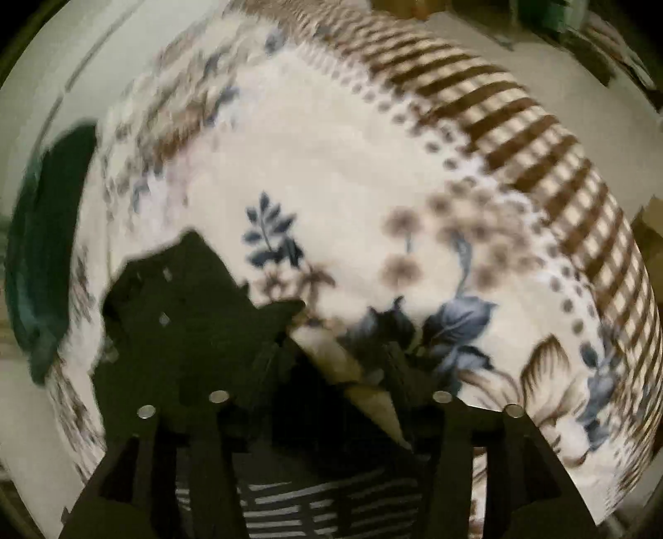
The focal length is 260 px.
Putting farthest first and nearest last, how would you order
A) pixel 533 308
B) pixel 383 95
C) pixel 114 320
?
pixel 114 320 > pixel 383 95 > pixel 533 308

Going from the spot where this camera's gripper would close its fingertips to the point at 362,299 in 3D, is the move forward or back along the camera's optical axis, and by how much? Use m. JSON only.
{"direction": "forward", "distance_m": 0.056}

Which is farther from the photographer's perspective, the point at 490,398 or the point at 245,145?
the point at 245,145

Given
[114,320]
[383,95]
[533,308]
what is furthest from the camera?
[114,320]

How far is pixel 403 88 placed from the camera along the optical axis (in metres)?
0.191

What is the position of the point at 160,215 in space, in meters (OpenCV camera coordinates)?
(-0.228, -0.089, 0.281)

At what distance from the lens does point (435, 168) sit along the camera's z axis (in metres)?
0.176

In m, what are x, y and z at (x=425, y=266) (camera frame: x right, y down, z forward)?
(0.067, -0.011, 0.172)

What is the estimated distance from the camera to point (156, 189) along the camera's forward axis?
29.8cm

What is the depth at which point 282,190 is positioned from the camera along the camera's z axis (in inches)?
8.54

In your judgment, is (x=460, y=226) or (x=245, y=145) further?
(x=245, y=145)

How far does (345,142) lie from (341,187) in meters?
0.046

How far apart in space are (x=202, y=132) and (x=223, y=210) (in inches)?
6.13

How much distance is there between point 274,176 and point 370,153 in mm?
90

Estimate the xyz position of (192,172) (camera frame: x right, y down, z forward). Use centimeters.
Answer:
(-17.5, -13.8, 26.8)

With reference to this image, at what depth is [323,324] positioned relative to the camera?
0.631ft

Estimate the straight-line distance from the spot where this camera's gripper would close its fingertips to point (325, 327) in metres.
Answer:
0.063

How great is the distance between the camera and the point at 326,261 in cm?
19.8

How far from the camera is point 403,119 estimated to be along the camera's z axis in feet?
0.617

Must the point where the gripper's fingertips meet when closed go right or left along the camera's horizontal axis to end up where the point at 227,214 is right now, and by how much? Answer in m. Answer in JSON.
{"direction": "left", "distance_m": 0.104}

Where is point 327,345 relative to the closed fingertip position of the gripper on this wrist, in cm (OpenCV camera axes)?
(-0.3, 1.1, 6.0)

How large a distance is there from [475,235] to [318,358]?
149mm

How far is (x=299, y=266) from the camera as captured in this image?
20.4 cm

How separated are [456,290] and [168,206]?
13.25 inches

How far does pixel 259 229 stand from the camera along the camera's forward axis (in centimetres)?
22.0

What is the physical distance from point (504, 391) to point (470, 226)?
0.124 metres

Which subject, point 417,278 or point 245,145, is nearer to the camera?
point 417,278
